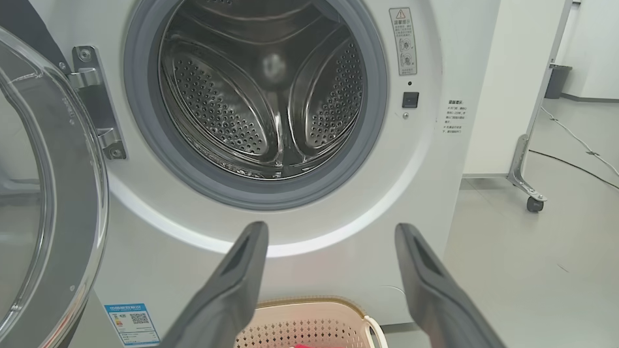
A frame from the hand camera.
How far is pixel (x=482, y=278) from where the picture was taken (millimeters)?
~766 mm.

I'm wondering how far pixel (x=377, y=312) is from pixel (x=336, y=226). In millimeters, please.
~211 mm.

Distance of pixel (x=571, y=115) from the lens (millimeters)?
~2294 mm.

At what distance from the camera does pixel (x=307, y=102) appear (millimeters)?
~786 mm.

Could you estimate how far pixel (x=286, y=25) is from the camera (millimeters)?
~705 mm.

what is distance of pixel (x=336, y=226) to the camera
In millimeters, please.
~510 mm.

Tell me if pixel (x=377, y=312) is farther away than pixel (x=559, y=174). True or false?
False.

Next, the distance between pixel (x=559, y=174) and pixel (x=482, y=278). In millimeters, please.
~960 mm.

